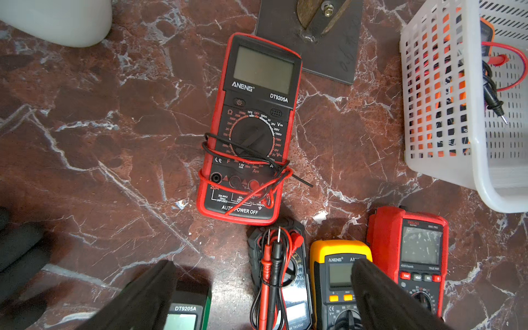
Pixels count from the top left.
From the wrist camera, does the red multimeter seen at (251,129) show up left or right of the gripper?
left
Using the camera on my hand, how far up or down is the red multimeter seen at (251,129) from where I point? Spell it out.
up by thirty-one millimetres
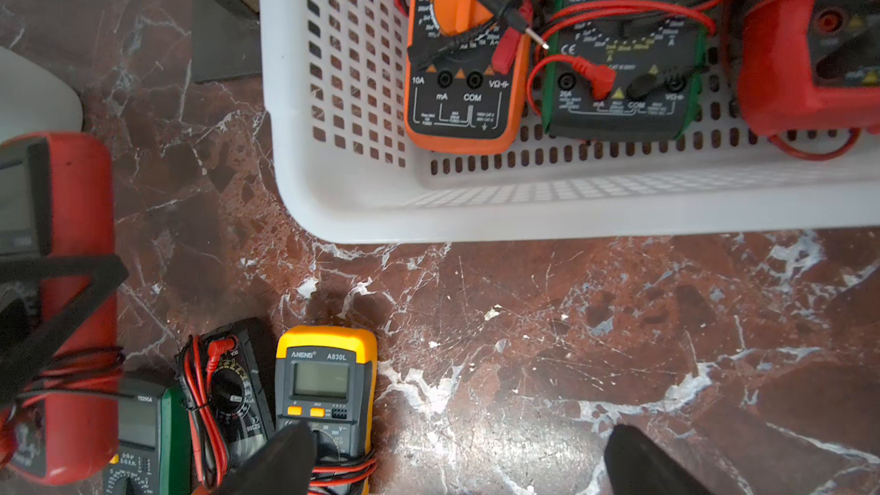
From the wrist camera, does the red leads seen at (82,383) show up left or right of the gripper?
left
